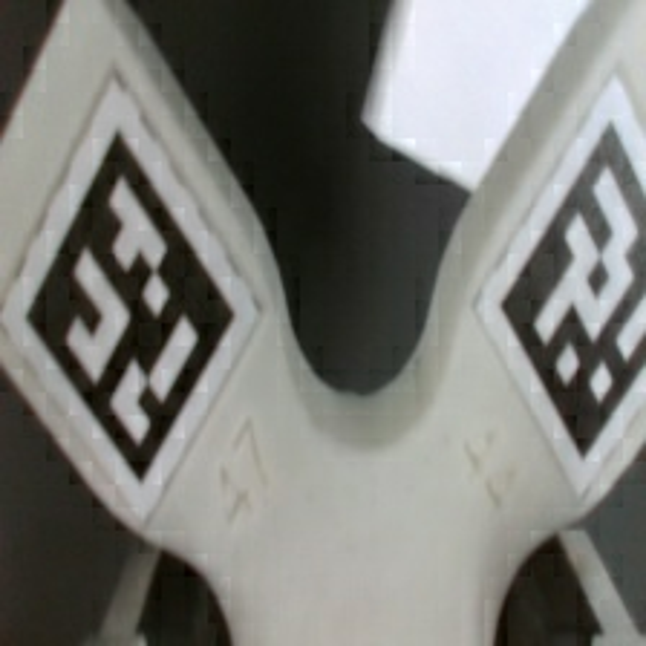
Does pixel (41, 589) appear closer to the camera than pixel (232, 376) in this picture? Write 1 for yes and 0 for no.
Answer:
0
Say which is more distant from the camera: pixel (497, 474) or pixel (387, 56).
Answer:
Pixel (387, 56).
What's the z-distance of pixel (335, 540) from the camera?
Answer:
About 70mm.
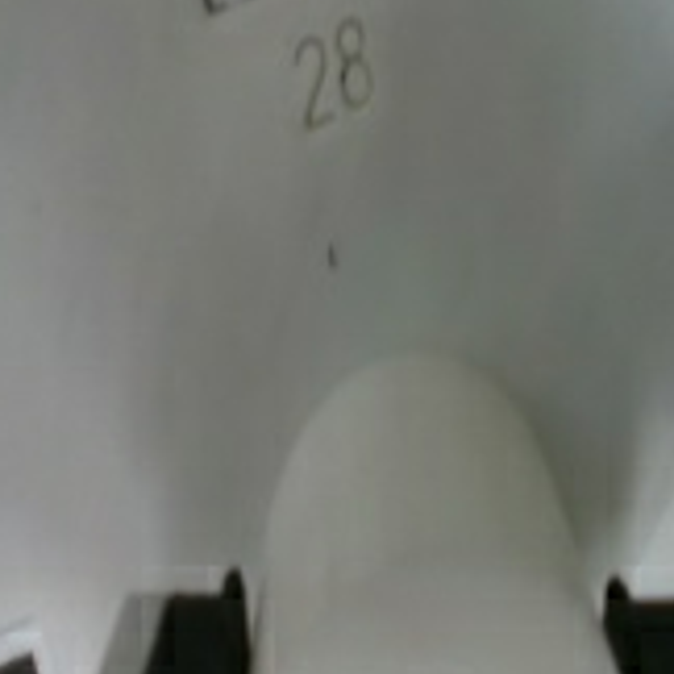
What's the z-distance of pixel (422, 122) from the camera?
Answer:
About 88mm.
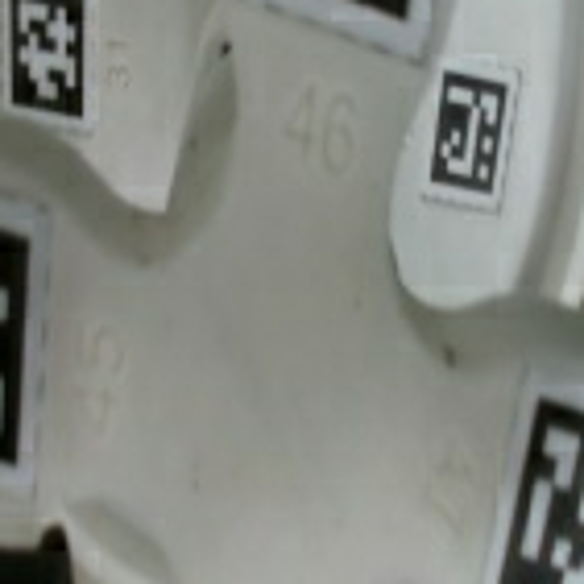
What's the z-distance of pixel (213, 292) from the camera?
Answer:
About 89mm.
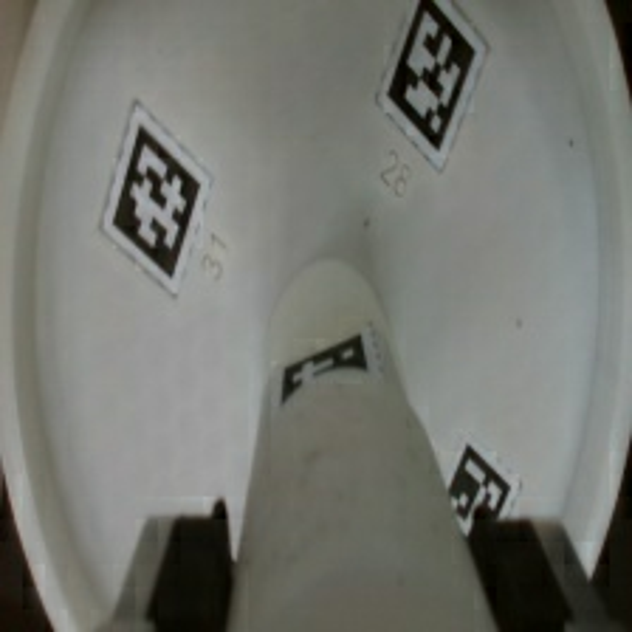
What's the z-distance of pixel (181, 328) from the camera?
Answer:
About 144mm.
